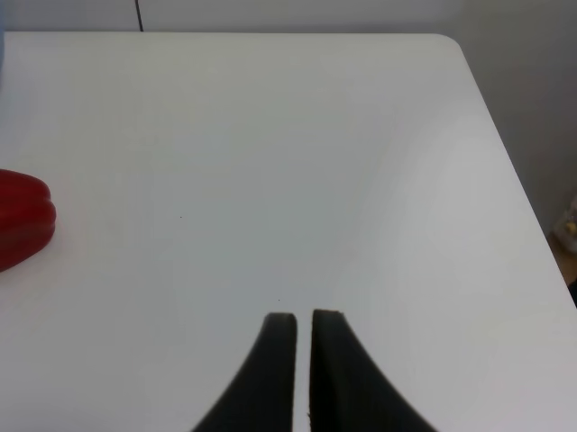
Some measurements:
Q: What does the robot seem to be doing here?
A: Possibly reaching toward a tabletop
Q: I'd like to know the distance between the bell pepper located at (x=22, y=219) and pixel (x=349, y=121).
A: 0.332 meters
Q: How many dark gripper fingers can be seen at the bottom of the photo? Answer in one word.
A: Two
Q: please estimate depth for the bell pepper located at (x=22, y=219)
A: 0.429 meters
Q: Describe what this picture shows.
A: A dark two-fingered gripper is over a mostly bare white tabletop, with a shiny red object partly in view at the left edge.
